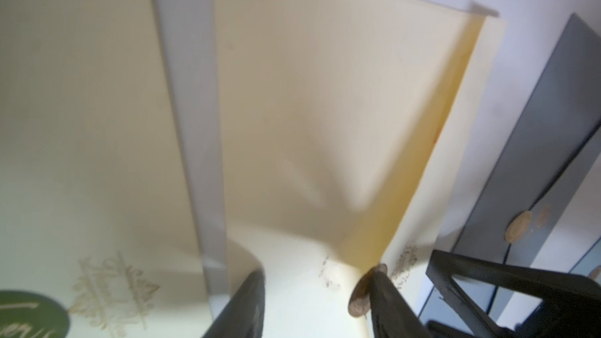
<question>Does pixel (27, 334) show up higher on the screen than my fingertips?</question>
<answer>no</answer>
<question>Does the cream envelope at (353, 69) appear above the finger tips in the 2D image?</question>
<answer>yes</answer>
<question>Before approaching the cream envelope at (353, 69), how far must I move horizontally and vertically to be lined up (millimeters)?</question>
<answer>right 12 millimetres; up 79 millimetres</answer>
